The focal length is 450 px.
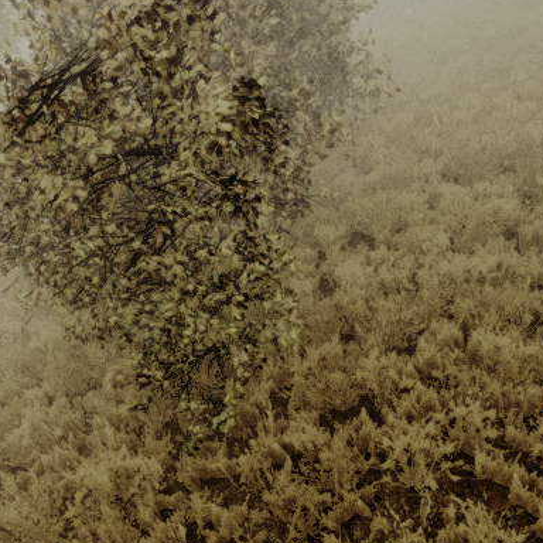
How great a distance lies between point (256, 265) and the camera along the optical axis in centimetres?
356

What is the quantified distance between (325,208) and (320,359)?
3400mm

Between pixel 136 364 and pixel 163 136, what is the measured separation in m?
1.86

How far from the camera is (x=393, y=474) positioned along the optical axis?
399 centimetres

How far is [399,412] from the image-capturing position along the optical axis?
423cm

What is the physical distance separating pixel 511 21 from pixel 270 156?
630 inches

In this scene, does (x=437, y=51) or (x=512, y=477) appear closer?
(x=512, y=477)

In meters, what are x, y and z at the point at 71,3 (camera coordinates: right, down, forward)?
(-1.71, -2.22, 4.00)

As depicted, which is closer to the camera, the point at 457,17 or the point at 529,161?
the point at 529,161

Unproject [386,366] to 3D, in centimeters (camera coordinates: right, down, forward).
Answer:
(115, 100, 466)

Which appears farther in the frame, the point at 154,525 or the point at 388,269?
the point at 388,269

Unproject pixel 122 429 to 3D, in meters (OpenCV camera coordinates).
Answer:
(-1.70, 1.79, 4.78)

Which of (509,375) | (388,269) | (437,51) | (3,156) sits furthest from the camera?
(437,51)

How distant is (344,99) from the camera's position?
34.4 feet

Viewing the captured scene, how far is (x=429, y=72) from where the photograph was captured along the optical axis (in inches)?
526

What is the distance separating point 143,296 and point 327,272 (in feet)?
10.7

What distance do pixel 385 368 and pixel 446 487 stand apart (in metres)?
1.38

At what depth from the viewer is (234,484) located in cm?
417

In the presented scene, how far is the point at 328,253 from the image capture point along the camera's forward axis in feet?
22.5

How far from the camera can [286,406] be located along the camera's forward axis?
492 cm

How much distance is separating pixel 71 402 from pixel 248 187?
479 cm

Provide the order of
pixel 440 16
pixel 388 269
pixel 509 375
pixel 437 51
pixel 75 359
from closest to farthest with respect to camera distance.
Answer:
pixel 509 375
pixel 75 359
pixel 388 269
pixel 437 51
pixel 440 16

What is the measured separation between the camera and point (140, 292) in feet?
12.8
